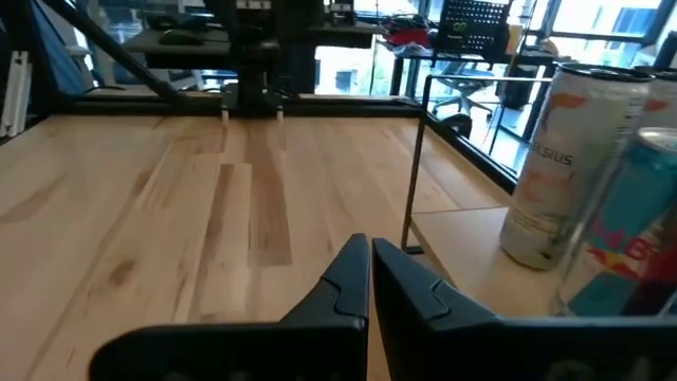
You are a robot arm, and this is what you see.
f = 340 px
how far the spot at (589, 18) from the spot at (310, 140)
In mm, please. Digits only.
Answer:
4891
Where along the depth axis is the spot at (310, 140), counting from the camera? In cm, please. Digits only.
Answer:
61.6
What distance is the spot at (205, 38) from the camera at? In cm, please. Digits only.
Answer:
107.9
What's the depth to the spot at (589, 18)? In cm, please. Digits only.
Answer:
400.4
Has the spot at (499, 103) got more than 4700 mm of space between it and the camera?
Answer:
nope
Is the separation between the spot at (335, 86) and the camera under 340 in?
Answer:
yep
